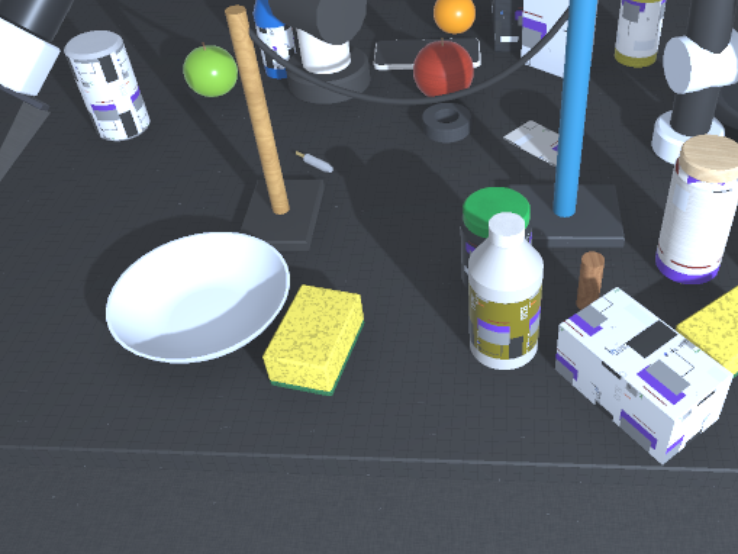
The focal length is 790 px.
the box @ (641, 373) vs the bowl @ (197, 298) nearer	box
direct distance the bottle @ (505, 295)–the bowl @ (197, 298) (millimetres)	331
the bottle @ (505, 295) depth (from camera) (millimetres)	651
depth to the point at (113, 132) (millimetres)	1031
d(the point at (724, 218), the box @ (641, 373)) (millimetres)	189
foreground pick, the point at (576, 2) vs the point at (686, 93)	point at (576, 2)
